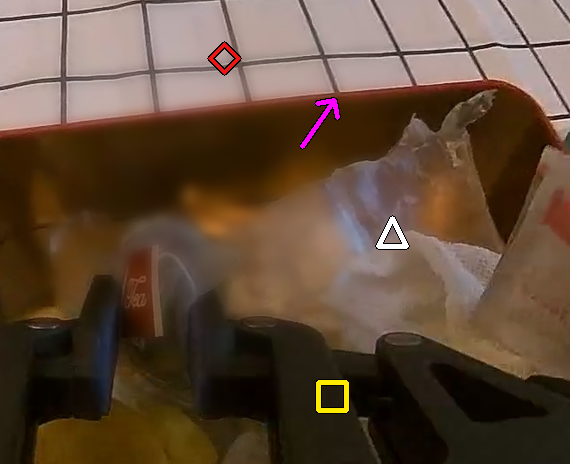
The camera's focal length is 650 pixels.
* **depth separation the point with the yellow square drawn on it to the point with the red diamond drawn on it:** 20 centimeters
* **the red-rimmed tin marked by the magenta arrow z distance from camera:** 19 centimeters
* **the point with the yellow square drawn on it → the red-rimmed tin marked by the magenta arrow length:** 12 centimeters
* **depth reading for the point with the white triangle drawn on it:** 19 centimeters
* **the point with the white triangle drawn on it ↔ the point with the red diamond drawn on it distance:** 14 centimeters
